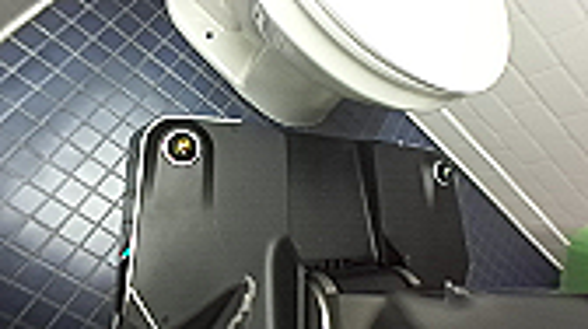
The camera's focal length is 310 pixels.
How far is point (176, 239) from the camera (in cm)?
44.1
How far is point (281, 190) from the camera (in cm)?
52.4
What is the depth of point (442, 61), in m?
0.456
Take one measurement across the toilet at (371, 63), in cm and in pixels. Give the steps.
True size ≈ 63.9 cm
Opposite edges: (211, 63), (505, 63)
Apparent size = 505 - 211 = 294 px
